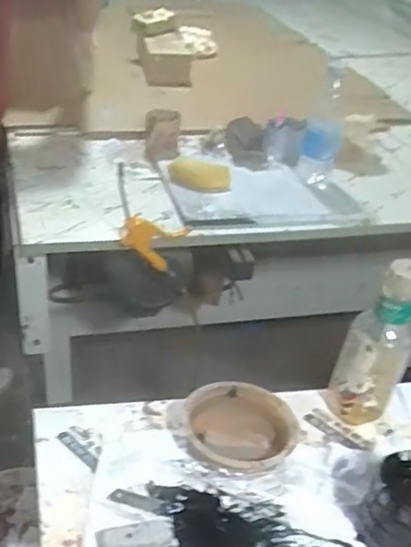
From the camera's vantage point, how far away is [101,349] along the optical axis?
238.4 centimetres

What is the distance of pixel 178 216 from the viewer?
3.730ft

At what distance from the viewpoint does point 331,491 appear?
2.173 feet

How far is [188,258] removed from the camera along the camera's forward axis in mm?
1170

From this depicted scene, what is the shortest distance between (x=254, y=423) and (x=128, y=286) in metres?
0.577

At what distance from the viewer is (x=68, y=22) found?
1399 millimetres

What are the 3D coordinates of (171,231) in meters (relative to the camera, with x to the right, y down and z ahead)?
(-0.061, -0.072, 1.092)

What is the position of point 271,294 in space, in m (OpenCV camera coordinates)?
(0.179, 0.061, 1.733)

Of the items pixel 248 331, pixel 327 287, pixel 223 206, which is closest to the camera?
pixel 223 206

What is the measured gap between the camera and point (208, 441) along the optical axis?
67.8 cm

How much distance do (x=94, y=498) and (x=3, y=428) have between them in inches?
54.65

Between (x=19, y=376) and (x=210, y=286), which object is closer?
(x=210, y=286)

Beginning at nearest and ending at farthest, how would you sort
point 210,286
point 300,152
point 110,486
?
1. point 110,486
2. point 300,152
3. point 210,286

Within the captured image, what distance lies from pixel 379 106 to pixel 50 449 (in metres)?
1.332

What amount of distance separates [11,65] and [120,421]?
3.437 feet

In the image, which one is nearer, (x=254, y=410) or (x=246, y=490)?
(x=246, y=490)

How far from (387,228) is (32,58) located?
2.870 ft

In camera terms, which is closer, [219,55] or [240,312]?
[240,312]

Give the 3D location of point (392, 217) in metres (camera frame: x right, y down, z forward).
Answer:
(0.352, -0.100, 1.263)

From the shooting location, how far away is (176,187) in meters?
1.203

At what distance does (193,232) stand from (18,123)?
0.582 meters

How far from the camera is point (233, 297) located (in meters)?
1.734

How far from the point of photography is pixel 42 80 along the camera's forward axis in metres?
1.519
